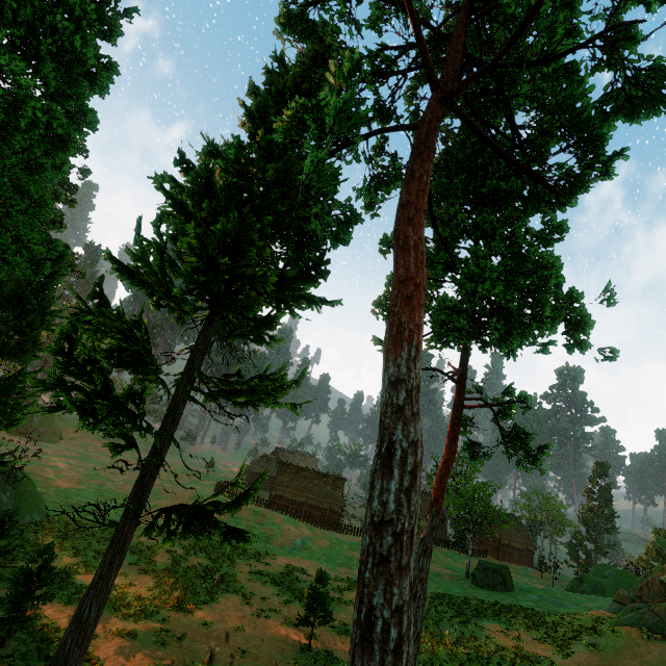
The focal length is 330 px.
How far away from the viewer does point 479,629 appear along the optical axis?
22.2m

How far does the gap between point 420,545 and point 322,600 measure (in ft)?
23.6

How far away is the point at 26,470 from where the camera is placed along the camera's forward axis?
36844 millimetres

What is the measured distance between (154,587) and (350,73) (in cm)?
2897

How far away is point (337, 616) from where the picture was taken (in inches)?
894

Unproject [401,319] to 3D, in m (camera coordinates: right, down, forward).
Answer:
(1.49, -0.28, 7.29)

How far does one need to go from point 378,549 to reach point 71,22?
18.4 meters

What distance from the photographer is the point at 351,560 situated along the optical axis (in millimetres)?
37969

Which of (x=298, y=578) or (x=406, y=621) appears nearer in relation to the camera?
(x=406, y=621)

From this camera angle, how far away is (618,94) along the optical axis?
10.1m

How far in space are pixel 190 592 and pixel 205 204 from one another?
23673 millimetres

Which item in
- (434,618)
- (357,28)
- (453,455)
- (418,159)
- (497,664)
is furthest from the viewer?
(434,618)

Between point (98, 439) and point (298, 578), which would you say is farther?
point (98, 439)

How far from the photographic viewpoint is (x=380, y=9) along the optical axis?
45.1 feet

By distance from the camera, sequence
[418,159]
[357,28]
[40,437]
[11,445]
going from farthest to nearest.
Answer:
[40,437] > [11,445] > [357,28] > [418,159]

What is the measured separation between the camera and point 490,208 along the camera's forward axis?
55.8 feet

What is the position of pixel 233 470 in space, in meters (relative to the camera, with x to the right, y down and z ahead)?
(-22.16, 30.74, 74.25)

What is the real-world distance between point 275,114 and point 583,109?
43.8ft

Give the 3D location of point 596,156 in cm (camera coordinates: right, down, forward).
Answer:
(1016, -679, 1283)

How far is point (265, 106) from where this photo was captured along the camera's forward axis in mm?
16469

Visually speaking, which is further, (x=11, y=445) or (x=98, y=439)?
(x=98, y=439)

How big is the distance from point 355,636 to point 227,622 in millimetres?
18909

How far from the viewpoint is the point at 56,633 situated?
1476 centimetres
